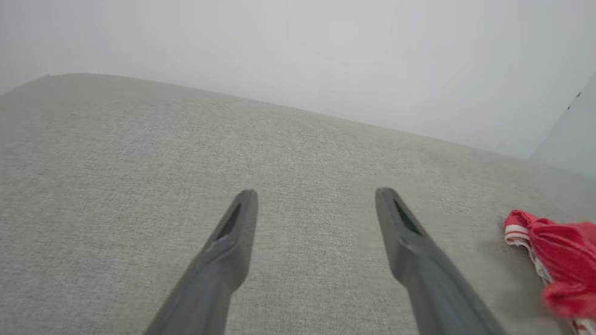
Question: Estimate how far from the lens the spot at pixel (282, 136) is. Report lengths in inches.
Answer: Estimated at 14.5 in.

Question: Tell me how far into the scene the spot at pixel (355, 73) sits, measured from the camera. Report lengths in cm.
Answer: Approximately 60.8 cm.

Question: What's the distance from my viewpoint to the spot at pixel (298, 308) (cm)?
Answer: Its depth is about 20.4 cm.

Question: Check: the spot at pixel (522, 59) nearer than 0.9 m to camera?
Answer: yes

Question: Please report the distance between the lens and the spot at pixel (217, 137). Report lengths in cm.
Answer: Around 34.1 cm.

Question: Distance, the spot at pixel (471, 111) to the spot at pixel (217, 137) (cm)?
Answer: Close to 60.4 cm.

